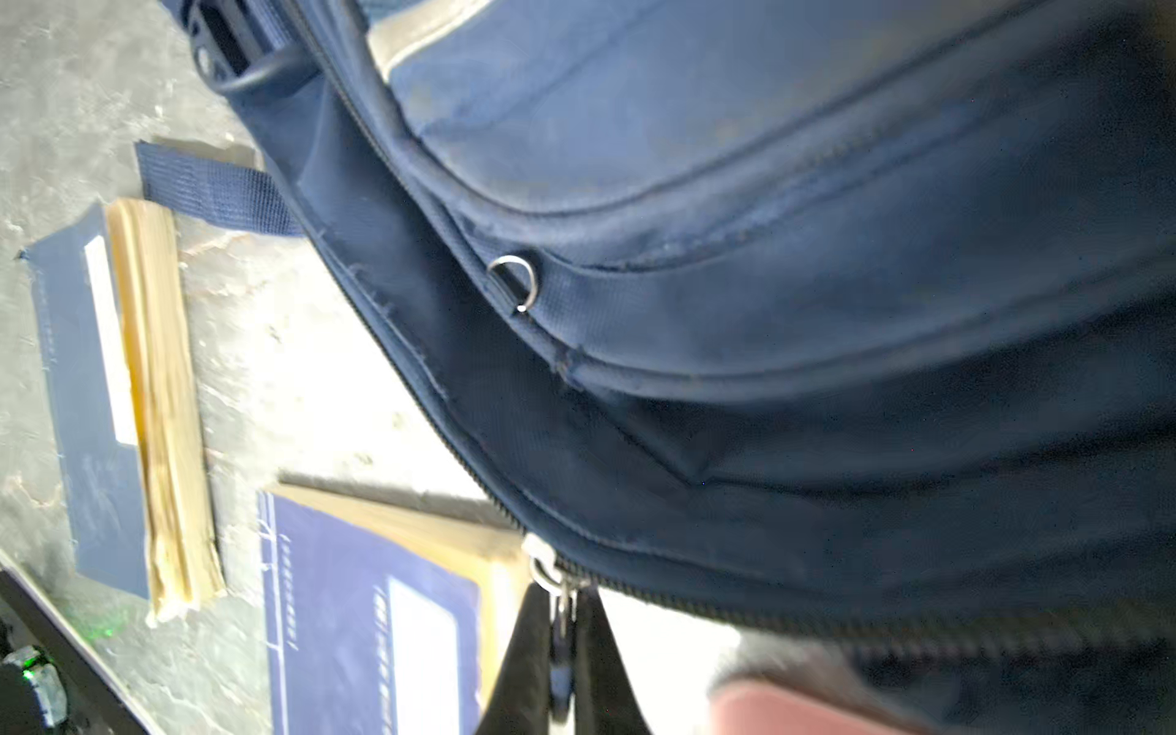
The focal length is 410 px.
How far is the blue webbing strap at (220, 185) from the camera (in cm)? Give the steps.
Actual size ≈ 2.8 cm
Edge pixels: (210, 223), (226, 163)
Size in the image = sqrt((226 - 210)^2 + (223 - 163)^2) = 62 px
Depth = focal length * actual size / size in the image = 410 * 2.8 / 62 = 18.5 cm
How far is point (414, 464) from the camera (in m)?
0.162
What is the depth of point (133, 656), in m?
0.257
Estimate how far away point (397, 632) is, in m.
0.148
